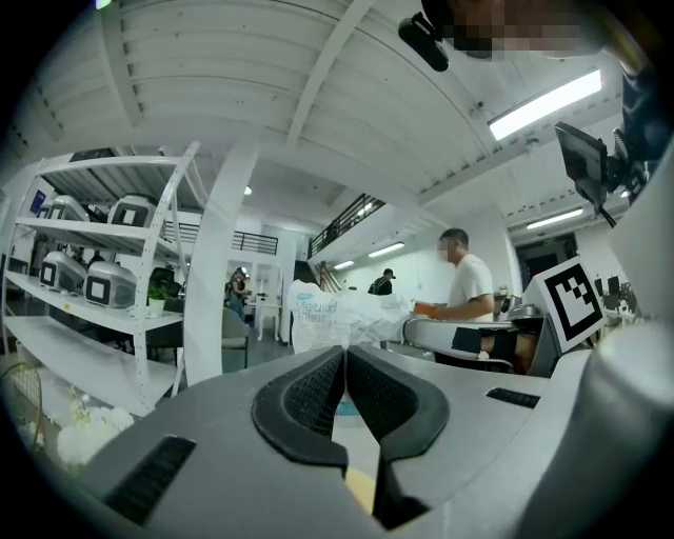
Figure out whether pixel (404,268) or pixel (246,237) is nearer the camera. Pixel (404,268)
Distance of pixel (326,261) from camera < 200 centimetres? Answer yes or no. No
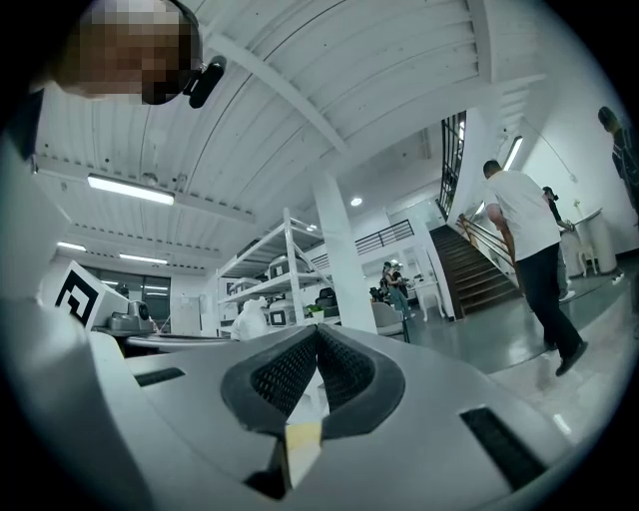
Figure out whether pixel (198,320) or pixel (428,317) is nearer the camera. Pixel (428,317)
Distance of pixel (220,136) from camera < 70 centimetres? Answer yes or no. No
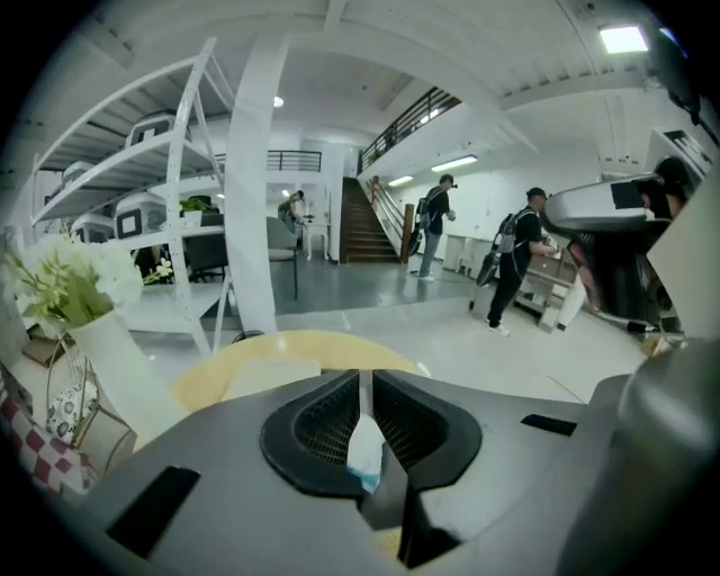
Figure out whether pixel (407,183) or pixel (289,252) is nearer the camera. Pixel (289,252)
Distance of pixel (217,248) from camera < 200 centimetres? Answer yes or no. Yes
